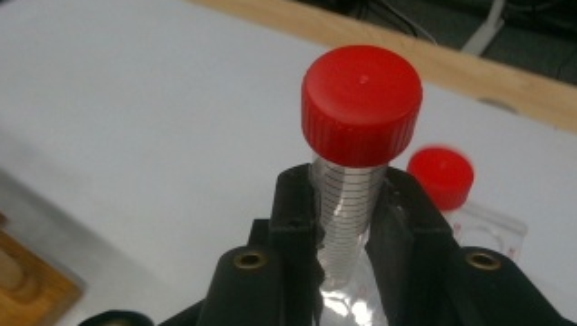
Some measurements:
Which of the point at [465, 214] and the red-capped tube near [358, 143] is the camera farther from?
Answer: point at [465, 214]
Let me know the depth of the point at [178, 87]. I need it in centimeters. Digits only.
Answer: 36.8
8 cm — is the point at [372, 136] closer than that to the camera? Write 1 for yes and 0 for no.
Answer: 1
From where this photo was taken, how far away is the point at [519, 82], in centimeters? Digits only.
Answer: 38.4
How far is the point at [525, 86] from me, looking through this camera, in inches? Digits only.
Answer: 14.9
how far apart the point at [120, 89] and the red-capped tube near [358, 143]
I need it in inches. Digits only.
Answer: 14.1
